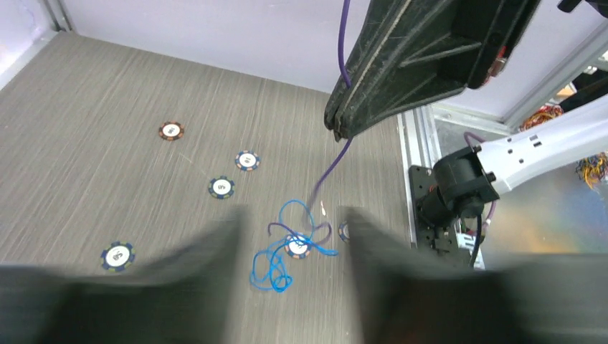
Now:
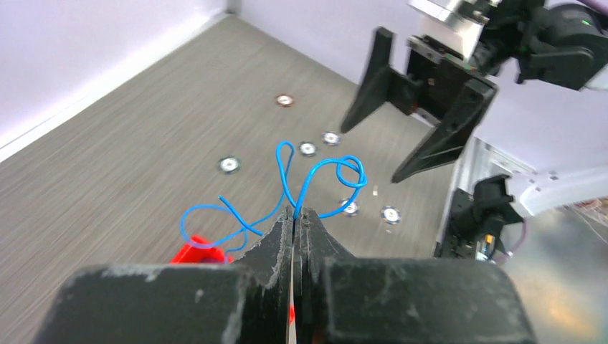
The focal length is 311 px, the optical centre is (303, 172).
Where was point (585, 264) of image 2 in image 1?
[553, 197]
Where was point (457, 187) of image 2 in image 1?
[410, 164]
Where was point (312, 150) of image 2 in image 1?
[228, 188]
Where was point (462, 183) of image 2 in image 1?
[415, 157]
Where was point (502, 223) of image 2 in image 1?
[481, 206]
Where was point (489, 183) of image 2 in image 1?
[455, 159]
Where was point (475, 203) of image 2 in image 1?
[442, 187]
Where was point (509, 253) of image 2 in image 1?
[487, 221]
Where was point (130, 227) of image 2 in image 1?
out of view
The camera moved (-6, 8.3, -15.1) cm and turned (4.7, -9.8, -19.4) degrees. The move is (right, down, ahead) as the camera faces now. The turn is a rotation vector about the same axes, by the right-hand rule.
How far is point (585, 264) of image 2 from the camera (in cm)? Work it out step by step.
In image 1: (553, 197)
Lens distortion: small
Without the rotation = (553, 197) rotated by (-4.7, 9.8, 19.4) degrees = (629, 338)
Shift in y = 338 - 264 = 74 px
Pixels from centre = 338 - 172 = 166 px
Depth = (focal length * move down - pixels from centre * move ahead) / shift = (311 * 8.3 - 166 * (-15.1)) / 74 = (2581.3 - (-2506.6)) / 74 = 5087.9 / 74 = 68.8 cm
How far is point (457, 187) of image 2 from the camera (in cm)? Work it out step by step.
In image 1: (410, 164)
Lens distortion: small
Without the rotation = (410, 164) rotated by (-4.7, 9.8, 19.4) degrees = (465, 238)
Shift in y = 238 - 187 = 51 px
Pixels from centre = 238 - 172 = 66 px
Depth = (focal length * move down - pixels from centre * move ahead) / shift = (311 * 8.3 - 66 * (-15.1)) / 51 = (2581.3 - (-996.6)) / 51 = 3577.9 / 51 = 70.2 cm
